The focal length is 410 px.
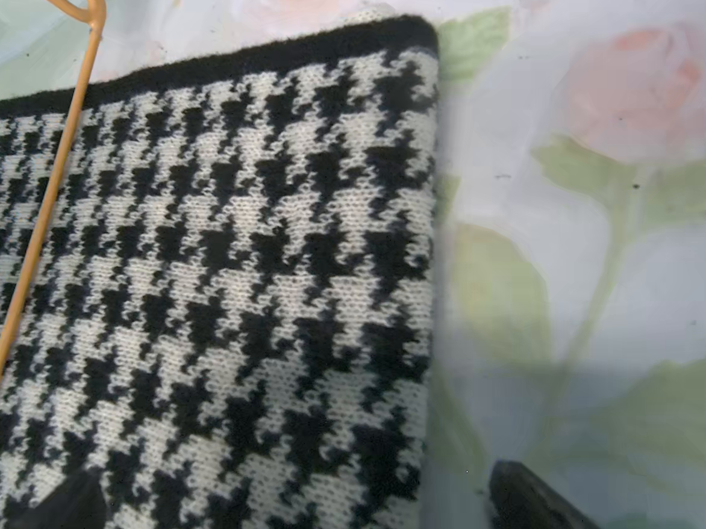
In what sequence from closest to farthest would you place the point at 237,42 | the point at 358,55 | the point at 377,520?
the point at 377,520
the point at 358,55
the point at 237,42

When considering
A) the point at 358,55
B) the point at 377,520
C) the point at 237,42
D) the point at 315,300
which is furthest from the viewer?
the point at 237,42

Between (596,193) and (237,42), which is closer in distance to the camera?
(596,193)

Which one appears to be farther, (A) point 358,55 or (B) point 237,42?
(B) point 237,42

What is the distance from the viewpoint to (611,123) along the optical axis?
0.151m

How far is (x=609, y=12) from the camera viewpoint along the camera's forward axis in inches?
6.40

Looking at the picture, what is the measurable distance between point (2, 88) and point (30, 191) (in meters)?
0.142

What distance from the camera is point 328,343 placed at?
130mm

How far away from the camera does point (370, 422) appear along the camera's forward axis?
0.394 feet

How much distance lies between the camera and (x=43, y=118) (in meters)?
0.193

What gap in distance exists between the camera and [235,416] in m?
0.129

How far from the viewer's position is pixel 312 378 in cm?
12.8

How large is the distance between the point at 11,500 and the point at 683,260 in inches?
9.32

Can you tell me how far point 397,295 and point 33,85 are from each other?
28.4 centimetres

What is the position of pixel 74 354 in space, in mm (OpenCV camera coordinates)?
(-111, 34, 147)

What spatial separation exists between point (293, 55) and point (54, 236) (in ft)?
0.435

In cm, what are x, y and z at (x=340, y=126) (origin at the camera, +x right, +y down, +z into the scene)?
(-0.6, -4.8, 15.2)

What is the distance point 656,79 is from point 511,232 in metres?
0.067

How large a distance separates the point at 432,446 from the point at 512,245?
0.066 m

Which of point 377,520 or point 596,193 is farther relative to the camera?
point 596,193

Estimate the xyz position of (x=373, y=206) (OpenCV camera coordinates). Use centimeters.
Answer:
(0.6, -1.8, 13.9)

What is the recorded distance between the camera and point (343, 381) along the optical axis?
0.126m

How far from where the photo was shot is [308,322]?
0.133 metres
